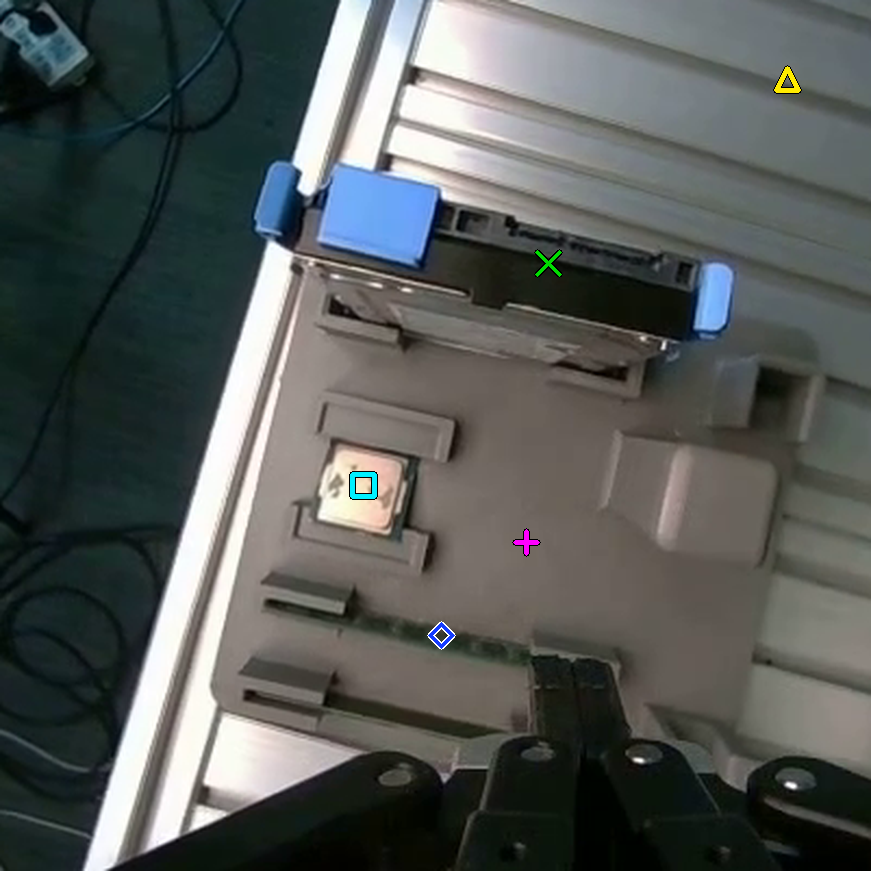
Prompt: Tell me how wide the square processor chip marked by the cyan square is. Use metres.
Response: approx. 0.037 metres

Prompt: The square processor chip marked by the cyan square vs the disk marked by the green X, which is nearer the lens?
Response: the disk

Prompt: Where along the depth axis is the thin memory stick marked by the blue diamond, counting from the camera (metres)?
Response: approx. 0.351 metres

